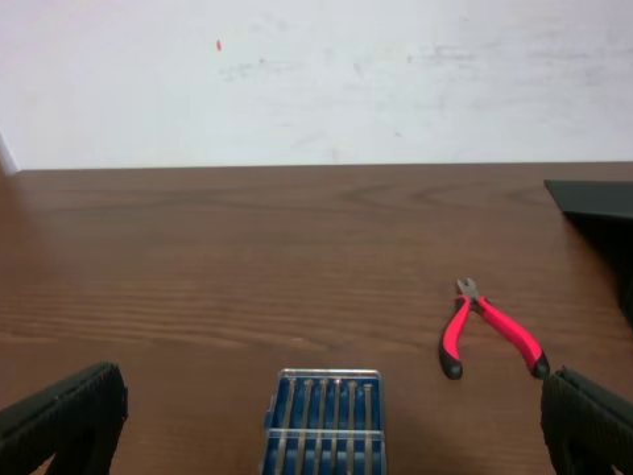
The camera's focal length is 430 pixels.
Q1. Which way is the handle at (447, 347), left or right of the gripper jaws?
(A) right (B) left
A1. (A) right

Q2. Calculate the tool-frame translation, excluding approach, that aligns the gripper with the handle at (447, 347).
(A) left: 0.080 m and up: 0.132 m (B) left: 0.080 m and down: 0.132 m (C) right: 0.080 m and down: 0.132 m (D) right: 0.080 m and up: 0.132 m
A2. (C) right: 0.080 m and down: 0.132 m

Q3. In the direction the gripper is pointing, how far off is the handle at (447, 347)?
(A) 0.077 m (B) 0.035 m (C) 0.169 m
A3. (C) 0.169 m

